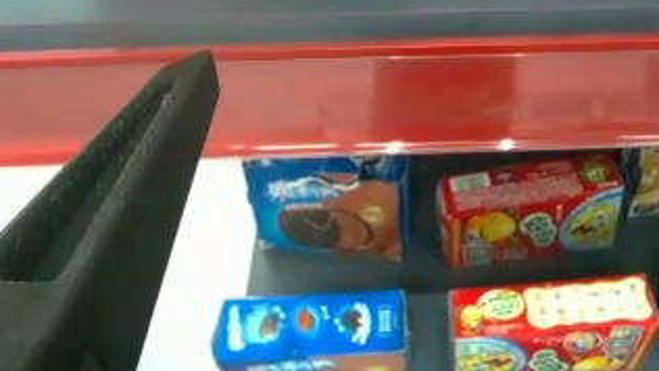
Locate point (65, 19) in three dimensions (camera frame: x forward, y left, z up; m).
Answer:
(0.234, 0.086, 0.055)

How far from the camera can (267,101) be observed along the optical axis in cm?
23.0

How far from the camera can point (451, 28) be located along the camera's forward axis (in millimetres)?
218

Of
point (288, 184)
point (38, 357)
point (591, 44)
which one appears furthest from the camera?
point (288, 184)

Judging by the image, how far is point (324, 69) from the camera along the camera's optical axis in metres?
0.221

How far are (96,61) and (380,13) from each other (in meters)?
0.092

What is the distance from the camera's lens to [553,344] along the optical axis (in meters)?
0.466

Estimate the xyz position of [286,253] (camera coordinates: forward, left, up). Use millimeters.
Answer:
(601, 34, -57)

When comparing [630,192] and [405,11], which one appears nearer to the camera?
[405,11]

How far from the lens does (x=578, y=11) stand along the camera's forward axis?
0.212m

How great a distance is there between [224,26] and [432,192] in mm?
379

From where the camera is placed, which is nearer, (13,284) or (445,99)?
(13,284)

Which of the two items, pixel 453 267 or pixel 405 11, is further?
pixel 453 267

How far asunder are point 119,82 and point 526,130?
5.35 inches

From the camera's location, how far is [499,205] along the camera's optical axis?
1.671 ft

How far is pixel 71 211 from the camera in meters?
0.095

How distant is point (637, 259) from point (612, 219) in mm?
49

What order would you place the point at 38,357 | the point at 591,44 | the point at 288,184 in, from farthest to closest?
the point at 288,184, the point at 591,44, the point at 38,357

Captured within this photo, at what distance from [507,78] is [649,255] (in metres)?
0.403

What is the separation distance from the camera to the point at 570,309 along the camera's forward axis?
0.455m

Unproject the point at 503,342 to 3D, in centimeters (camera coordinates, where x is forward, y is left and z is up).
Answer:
(46.4, -12.0, -10.7)

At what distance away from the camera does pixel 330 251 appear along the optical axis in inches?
23.24

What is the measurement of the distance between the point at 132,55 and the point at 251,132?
0.045 metres
